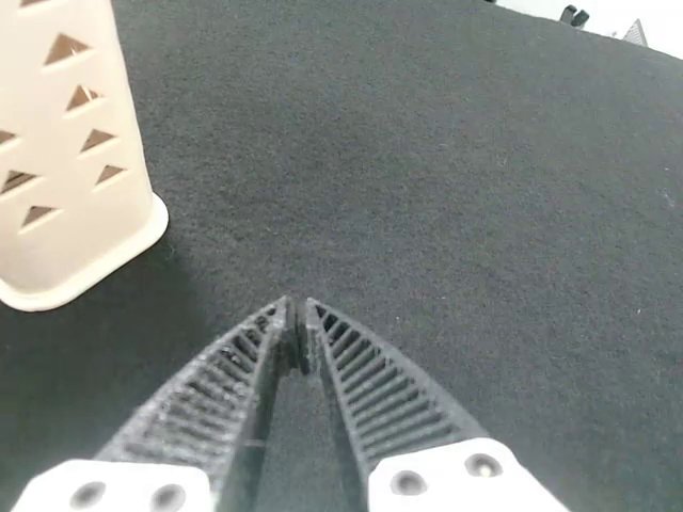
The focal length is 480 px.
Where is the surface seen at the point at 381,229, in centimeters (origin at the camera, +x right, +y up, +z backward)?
(2.1, 0.9, -22.6)

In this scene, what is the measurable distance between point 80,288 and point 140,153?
0.192ft

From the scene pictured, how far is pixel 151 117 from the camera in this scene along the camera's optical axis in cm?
25.0

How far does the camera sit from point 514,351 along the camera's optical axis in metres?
0.20

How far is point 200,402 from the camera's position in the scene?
0.10 meters

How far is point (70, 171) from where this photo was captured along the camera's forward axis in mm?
154

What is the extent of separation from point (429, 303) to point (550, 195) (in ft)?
0.32

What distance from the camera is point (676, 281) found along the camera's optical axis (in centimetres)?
22.9

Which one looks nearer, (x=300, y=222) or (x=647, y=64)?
(x=300, y=222)

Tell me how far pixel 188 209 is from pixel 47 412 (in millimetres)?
96

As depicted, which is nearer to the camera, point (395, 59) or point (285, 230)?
point (285, 230)

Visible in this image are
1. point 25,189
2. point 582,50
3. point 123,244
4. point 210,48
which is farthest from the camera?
point 582,50

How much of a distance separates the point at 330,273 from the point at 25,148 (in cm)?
11.8

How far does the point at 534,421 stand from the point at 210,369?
13.2cm

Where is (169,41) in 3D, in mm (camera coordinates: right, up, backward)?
(-99, 123, -289)

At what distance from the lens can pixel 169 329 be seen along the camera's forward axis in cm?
18.6

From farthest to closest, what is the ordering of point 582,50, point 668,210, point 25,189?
1. point 582,50
2. point 668,210
3. point 25,189

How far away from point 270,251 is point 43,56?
4.37 inches

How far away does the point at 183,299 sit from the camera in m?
0.19

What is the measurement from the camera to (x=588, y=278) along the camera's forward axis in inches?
8.78

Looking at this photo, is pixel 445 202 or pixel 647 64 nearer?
pixel 445 202

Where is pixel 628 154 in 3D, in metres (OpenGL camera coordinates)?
(0.167, 0.054, -0.278)

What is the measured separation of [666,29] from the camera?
0.98 metres
